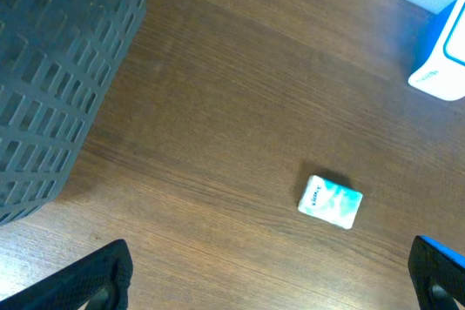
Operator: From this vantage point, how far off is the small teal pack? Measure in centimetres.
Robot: I'd say 38 centimeters.
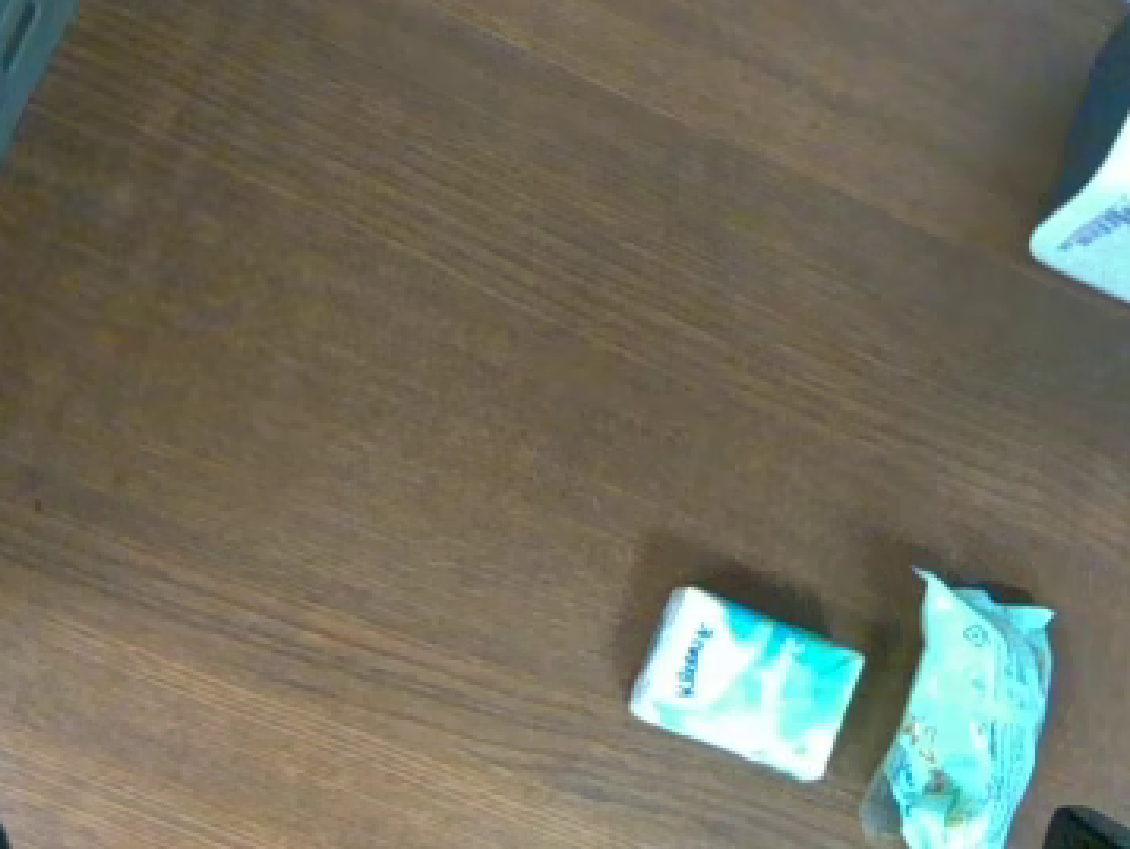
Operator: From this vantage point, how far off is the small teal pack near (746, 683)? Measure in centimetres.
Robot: I'd say 38 centimeters.
